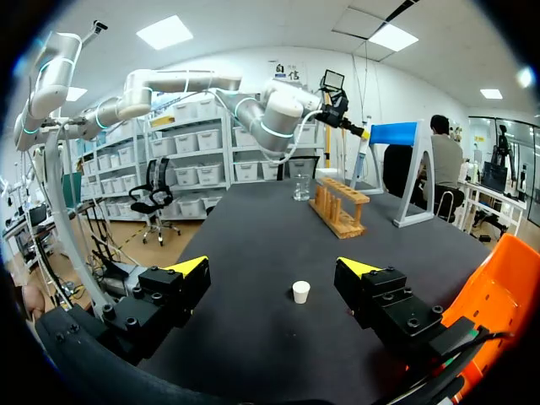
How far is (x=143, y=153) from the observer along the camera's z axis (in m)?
2.092

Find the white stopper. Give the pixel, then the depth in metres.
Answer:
[300,292], 0.189 metres

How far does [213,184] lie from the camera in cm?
206.7

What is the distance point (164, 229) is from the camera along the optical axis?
2088 mm

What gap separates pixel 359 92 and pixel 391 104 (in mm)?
721

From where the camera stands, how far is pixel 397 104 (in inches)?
92.97

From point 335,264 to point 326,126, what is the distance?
1.918 metres

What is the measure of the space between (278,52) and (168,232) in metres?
3.065

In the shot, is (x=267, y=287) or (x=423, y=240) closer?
(x=267, y=287)

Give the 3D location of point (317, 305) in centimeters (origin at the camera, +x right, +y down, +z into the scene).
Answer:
(5.6, 13.7, 19.3)

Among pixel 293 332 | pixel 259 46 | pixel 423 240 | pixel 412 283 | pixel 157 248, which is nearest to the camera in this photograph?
pixel 293 332

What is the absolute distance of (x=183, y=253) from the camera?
31.5 cm

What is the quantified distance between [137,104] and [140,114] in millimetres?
50

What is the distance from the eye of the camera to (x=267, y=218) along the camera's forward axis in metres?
0.484

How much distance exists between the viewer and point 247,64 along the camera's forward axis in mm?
2135

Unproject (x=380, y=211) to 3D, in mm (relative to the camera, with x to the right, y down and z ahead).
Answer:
(320, 41, 467)

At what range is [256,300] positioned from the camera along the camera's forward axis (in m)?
0.208

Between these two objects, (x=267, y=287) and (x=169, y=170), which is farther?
(x=169, y=170)
